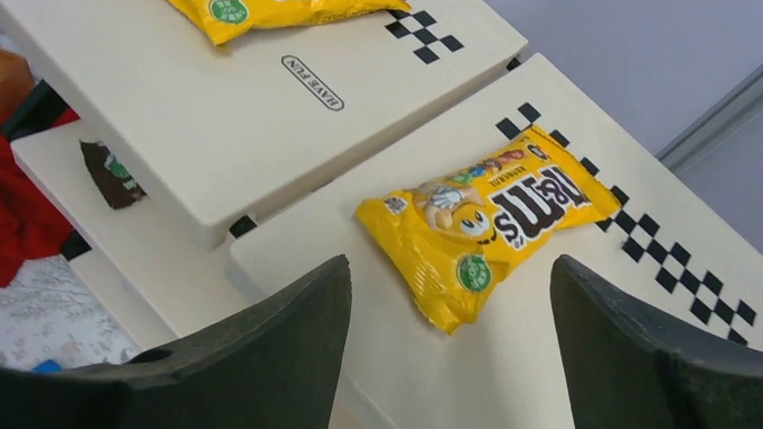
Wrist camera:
required lateral move for the yellow candy bag located at x=490, y=216	right
TCP advance needed to reach the yellow candy bag located at x=490, y=216	47 mm
